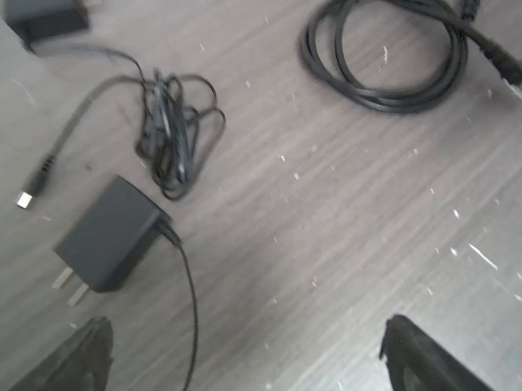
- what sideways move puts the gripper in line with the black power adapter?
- I'd say 6.9 centimeters to the left.
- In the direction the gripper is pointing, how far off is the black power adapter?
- Roughly 6.0 centimeters.
